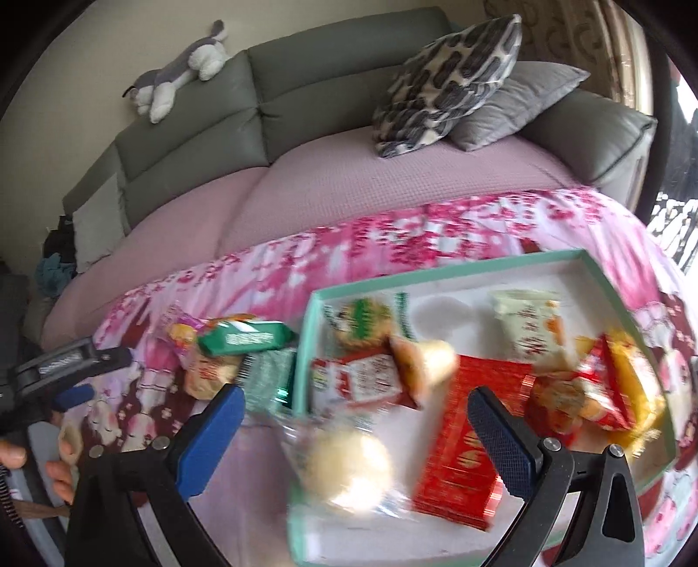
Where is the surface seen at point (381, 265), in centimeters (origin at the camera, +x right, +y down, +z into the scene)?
(3.0, -4.6, 29.3)

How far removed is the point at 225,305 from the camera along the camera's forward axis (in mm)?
319

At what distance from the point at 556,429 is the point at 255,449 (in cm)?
22.7

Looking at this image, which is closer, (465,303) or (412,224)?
(465,303)

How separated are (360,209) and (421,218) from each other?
10.1 cm

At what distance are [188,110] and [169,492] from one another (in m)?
1.219

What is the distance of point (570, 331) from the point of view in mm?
183

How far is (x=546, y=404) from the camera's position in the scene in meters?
0.132

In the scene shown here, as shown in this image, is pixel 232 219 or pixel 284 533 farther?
pixel 232 219

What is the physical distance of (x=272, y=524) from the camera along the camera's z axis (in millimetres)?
149

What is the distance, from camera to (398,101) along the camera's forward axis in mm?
419

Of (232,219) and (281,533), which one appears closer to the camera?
(281,533)

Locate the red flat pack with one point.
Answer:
(471, 436)

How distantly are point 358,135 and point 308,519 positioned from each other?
0.790 meters

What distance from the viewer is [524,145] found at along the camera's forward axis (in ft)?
1.335

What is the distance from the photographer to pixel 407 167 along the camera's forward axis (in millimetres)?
416

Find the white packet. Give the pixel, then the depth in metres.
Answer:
[530, 325], 0.180 metres

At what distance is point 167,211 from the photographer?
0.756m

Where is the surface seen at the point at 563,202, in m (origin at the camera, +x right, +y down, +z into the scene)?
(0.310, -0.156, 0.284)
